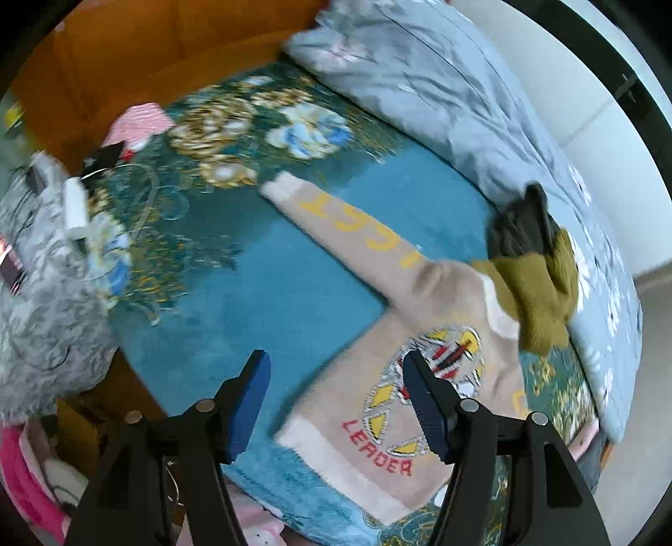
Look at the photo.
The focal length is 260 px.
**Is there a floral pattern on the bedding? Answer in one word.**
Yes

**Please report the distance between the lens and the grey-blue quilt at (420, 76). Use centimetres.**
around 49.1 cm

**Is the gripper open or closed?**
The gripper is open.

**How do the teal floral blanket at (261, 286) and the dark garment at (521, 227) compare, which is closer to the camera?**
the teal floral blanket

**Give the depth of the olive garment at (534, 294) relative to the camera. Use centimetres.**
around 42.5 cm

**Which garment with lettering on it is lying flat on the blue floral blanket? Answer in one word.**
Sweater

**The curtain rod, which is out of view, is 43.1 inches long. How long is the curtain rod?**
43.1 inches

